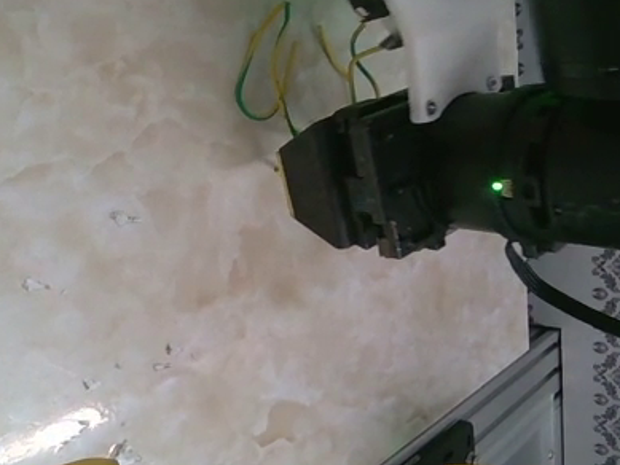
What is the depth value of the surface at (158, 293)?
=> 30.7 centimetres
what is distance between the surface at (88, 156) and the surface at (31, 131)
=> 2.8 centimetres
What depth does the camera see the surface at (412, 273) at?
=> 47.8 centimetres
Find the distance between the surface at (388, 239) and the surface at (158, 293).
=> 11.9 centimetres
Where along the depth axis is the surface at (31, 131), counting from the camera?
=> 25.7 centimetres
